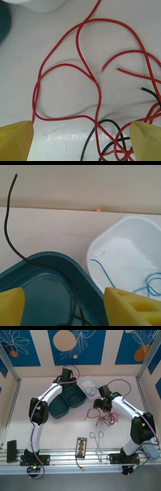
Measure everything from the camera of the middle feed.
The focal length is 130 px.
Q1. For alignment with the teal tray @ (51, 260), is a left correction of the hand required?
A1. yes

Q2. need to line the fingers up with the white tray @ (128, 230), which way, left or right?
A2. The side of the gripper that the white tray @ (128, 230) is on is the right.

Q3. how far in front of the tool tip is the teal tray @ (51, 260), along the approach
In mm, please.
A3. The along-axis distance from the fingertips to the teal tray @ (51, 260) works out to 91 millimeters.

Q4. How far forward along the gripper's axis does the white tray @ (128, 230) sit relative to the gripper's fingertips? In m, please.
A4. The approach-axis offset between the TCP and the white tray @ (128, 230) is 0.175 meters.

